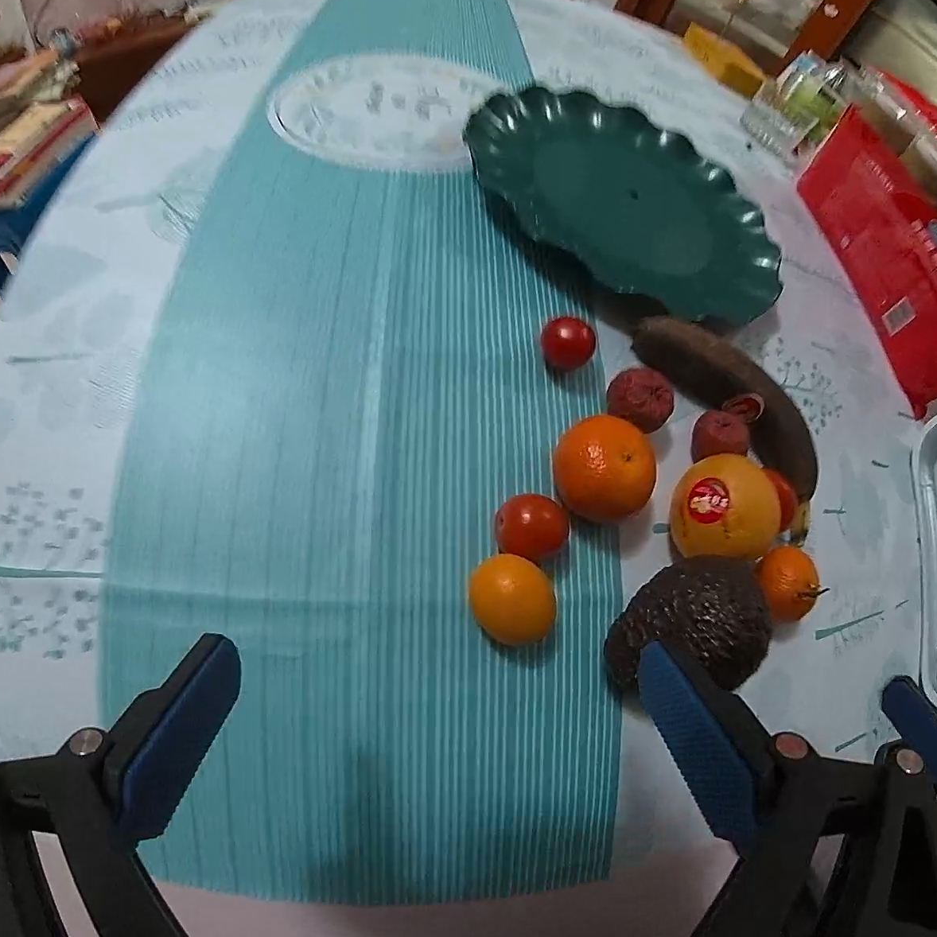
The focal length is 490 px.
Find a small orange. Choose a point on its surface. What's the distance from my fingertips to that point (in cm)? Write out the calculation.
Where the fingertips would meet: pixel (433, 631), depth ≈ 13.1 cm
Small orange: pixel (602, 460), depth ≈ 18.5 cm
Ahead = object depth − fingertip depth = 18.5 − 13.1 = 5.4 cm
Right of the fingertips ≈ 6.6 cm
Down from the fingertips ≈ -5.2 cm
Distance = √(ahead² + right² + down²) = √(5.4² + 6.6² + (-5.2)²) = 10.0 cm
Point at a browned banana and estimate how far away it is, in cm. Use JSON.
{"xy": [713, 371], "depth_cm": 22.0}
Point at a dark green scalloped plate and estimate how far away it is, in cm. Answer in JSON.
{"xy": [611, 188], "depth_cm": 27.3}
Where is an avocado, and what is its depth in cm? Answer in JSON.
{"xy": [704, 604], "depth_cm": 15.9}
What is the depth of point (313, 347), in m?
0.22
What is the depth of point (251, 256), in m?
0.23
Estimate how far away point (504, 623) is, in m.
0.18
